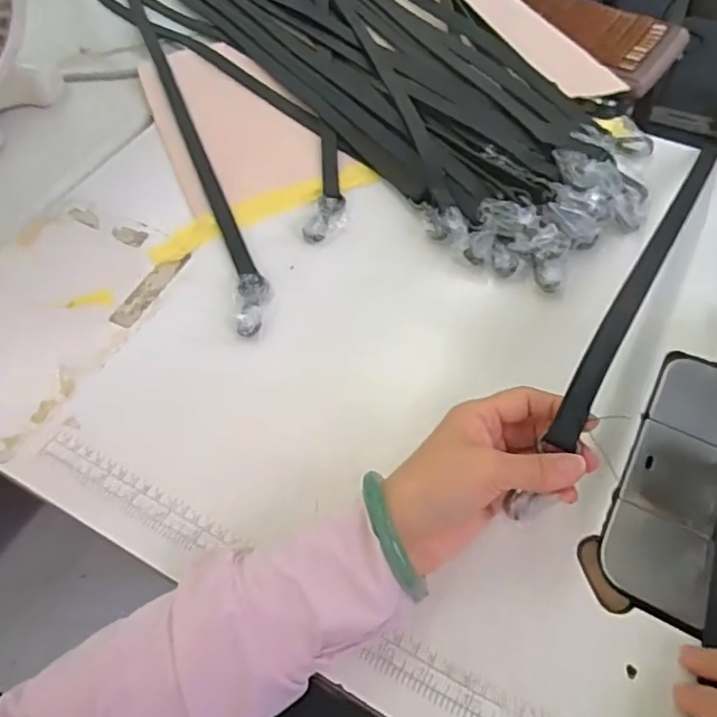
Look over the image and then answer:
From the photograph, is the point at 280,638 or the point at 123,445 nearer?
the point at 280,638

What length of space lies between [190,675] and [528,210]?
0.372 metres

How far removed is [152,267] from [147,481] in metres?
0.181

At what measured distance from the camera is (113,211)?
1.782ft

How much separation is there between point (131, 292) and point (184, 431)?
0.438 ft

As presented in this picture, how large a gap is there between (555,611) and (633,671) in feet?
0.153

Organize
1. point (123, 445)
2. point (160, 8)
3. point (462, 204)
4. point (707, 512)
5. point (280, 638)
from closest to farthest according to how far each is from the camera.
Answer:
point (280, 638) < point (707, 512) < point (123, 445) < point (462, 204) < point (160, 8)

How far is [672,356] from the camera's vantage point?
0.430 meters

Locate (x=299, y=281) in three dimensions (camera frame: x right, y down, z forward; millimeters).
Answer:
(-45, -60, 484)

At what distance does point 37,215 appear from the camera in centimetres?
53.8

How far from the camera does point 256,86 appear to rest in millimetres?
622

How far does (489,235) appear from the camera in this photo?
47.0 cm

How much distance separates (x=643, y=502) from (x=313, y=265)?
0.290 meters

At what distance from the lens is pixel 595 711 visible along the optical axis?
31.6 centimetres

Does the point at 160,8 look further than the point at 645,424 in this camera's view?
Yes

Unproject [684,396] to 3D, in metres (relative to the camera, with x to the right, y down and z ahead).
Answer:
(0.220, 0.025, 0.411)

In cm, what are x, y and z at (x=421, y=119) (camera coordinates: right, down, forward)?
(5.5, -20.9, 53.7)

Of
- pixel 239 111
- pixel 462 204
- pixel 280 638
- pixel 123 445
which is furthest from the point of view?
pixel 239 111

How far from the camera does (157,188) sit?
0.557m

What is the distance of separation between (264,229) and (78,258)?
0.149 meters

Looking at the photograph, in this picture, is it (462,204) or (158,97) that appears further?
(158,97)

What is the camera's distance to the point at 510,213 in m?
0.470

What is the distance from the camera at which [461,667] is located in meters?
0.331
